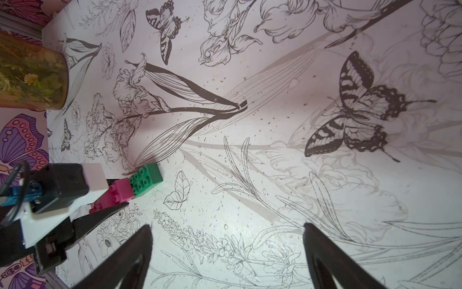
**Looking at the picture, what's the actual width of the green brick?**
about 3.3 centimetres

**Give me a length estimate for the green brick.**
about 5.1 centimetres

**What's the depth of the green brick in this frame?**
about 24.7 centimetres

